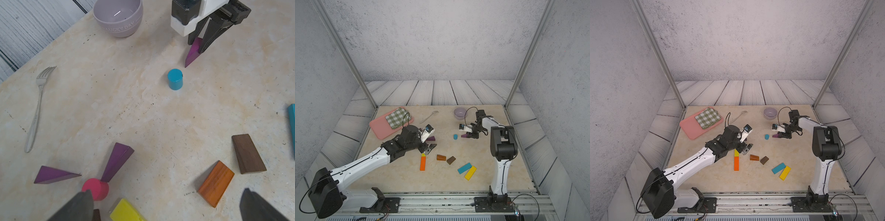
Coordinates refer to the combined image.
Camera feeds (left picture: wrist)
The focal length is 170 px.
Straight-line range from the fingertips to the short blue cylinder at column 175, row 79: 230 mm.
